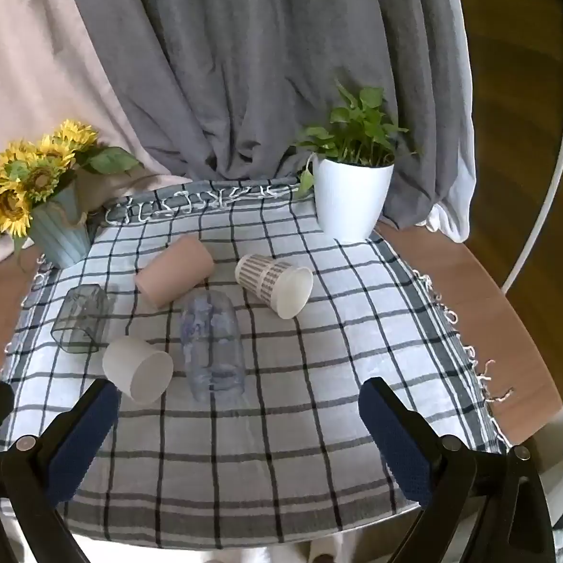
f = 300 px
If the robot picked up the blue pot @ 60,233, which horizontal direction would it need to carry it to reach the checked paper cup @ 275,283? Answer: right
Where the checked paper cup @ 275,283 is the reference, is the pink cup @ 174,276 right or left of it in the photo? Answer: left
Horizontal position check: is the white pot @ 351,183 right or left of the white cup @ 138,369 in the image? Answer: right
